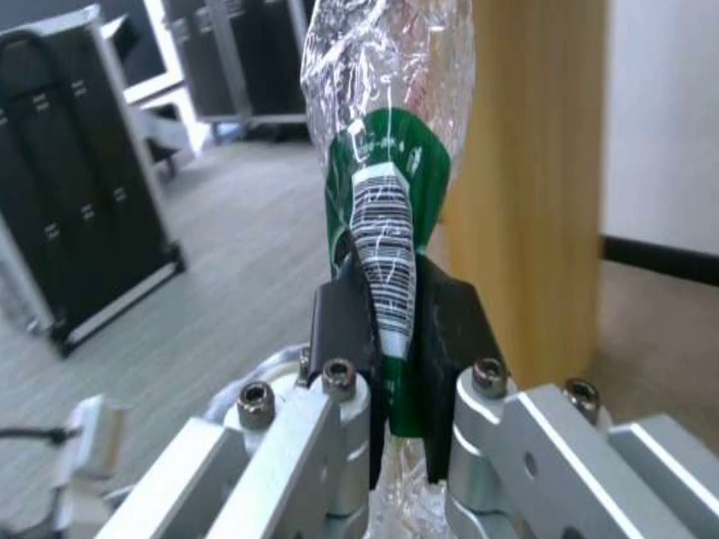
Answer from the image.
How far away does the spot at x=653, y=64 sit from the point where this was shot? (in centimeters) Around 81.4 centimeters
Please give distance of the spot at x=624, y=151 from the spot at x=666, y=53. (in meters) Around 0.162 meters
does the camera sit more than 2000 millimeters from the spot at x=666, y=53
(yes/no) No
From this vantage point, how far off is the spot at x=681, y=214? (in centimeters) Around 87.2 centimeters
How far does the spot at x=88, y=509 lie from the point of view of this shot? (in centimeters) Around 26.3 centimeters
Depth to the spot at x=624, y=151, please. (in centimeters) Around 90.8 centimeters
